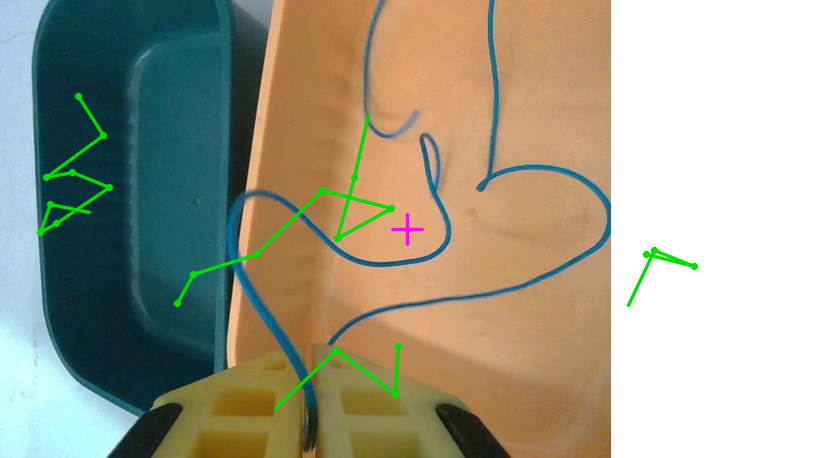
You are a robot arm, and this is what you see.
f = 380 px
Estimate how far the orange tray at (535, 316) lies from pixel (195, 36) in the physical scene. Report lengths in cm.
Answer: around 24.8 cm
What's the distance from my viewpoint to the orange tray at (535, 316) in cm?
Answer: around 16.2 cm
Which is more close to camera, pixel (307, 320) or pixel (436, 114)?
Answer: pixel (436, 114)
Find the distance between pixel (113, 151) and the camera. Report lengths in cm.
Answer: around 27.5 cm
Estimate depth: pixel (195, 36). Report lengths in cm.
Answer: around 24.0 cm
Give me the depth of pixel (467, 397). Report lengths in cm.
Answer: around 18.0 cm
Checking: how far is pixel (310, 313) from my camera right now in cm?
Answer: around 21.0 cm
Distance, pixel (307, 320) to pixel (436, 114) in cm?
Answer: around 12.5 cm
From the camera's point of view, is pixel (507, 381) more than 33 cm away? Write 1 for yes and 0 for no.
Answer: 0
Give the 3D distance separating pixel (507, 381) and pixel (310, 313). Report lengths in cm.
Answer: around 10.0 cm
